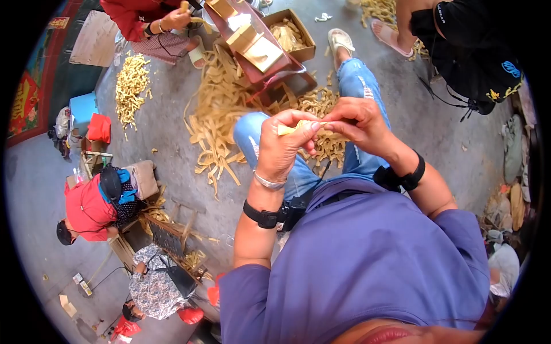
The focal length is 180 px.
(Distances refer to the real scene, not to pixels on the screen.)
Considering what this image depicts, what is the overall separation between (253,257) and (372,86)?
17.82 inches

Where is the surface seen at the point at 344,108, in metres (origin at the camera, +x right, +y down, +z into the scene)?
(0.099, -0.085, 0.223)

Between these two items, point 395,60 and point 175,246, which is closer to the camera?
point 395,60

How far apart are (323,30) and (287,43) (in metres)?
0.323

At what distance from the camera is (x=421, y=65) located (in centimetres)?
57.8

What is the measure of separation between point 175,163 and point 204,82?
622 millimetres

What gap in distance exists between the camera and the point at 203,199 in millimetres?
1141

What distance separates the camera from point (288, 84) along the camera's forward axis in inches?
31.07

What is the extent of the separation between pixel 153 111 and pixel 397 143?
1.432 metres

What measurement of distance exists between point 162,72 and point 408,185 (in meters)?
1.485

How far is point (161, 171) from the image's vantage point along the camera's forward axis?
1214 mm

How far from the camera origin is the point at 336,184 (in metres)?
0.397

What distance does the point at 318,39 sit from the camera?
69.9cm

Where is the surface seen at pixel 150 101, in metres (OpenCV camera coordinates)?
(-0.955, -0.524, 1.051)

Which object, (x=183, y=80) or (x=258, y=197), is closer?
(x=258, y=197)

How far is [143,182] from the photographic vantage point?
1023 millimetres

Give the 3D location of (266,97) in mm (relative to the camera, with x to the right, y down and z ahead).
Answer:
(-30, -314, 729)

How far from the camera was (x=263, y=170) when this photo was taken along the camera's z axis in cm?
26.1

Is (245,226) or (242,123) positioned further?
(242,123)

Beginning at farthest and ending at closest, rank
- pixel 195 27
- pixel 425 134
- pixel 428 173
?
1. pixel 195 27
2. pixel 425 134
3. pixel 428 173

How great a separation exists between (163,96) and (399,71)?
1.498 meters

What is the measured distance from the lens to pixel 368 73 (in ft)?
1.138

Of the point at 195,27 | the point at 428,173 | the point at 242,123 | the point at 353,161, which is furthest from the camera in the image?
the point at 195,27
